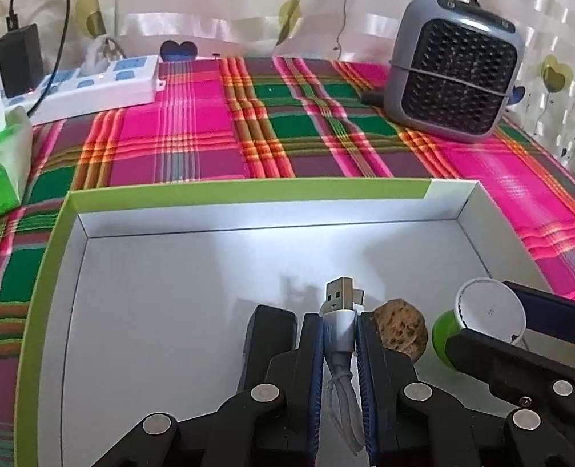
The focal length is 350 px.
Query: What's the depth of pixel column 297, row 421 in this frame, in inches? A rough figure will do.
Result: 3 in
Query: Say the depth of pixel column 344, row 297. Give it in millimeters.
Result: 120 mm
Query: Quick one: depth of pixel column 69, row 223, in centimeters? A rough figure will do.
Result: 16 cm
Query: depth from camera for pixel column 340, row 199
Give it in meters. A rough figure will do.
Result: 0.19 m
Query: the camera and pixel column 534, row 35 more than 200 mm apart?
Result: Yes
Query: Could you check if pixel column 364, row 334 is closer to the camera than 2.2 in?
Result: No
